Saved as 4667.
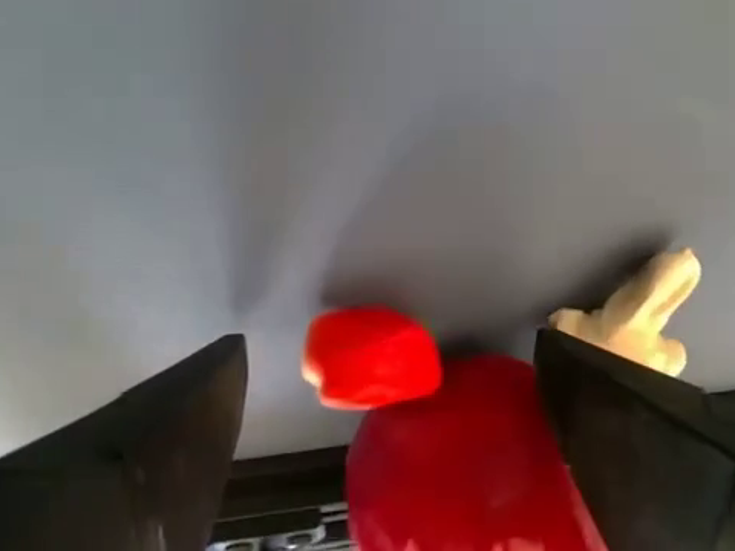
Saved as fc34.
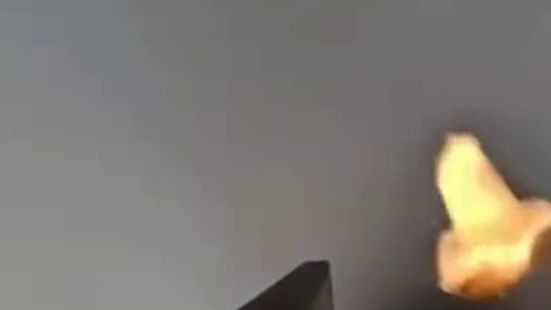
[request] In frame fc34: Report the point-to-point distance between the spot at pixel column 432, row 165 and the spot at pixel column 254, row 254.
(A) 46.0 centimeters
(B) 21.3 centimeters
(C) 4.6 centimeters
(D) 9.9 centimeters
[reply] (C)
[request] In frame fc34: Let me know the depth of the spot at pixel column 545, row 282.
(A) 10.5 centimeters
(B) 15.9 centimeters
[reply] (B)
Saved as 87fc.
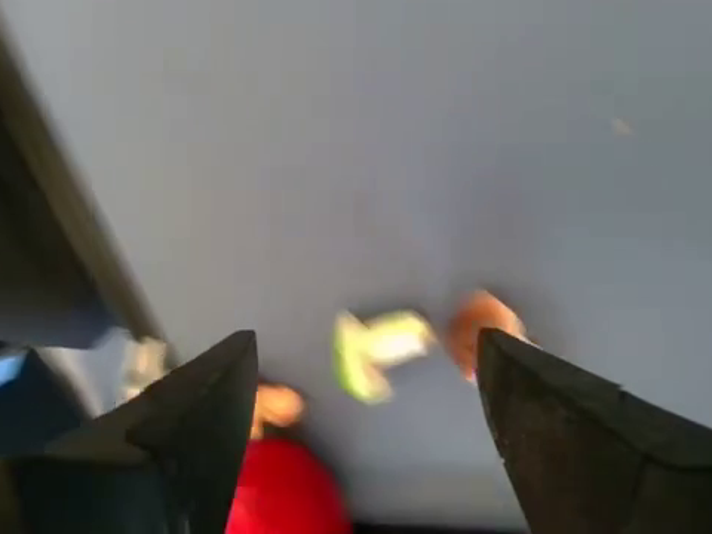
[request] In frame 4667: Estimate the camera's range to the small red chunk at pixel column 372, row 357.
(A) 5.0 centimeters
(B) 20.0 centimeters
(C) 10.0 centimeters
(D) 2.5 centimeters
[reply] (C)
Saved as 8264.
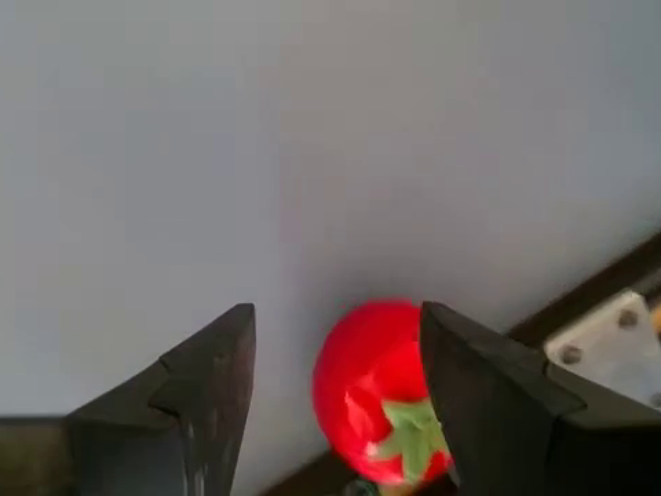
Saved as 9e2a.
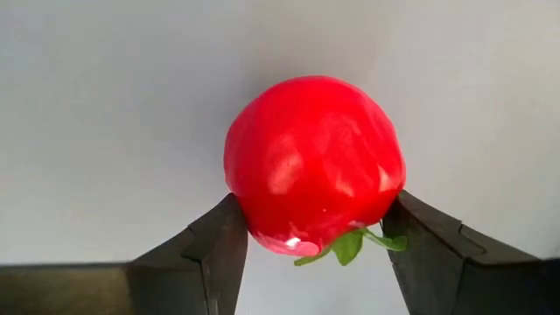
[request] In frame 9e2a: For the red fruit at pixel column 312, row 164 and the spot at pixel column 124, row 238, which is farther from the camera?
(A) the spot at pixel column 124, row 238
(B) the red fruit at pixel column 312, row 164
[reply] (A)
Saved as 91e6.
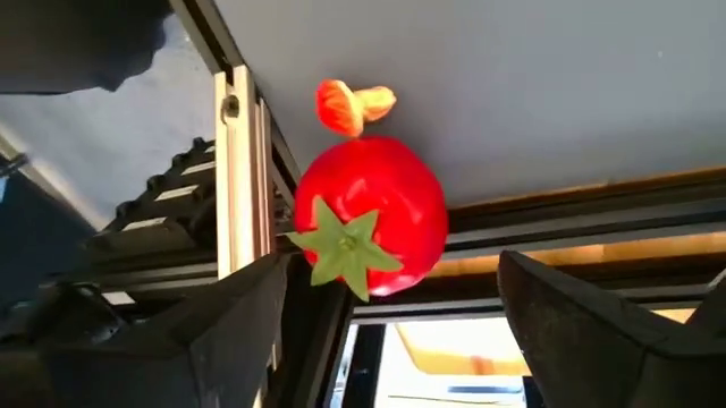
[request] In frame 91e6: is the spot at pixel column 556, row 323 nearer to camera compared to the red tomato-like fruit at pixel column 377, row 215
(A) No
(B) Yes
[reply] (B)
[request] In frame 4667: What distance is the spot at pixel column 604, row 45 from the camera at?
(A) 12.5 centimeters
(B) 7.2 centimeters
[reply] (B)
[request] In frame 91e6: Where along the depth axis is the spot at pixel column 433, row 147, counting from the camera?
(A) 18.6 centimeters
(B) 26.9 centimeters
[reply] (A)
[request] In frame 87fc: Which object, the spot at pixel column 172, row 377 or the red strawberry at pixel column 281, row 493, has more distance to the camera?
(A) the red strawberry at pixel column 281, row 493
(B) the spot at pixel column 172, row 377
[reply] (A)
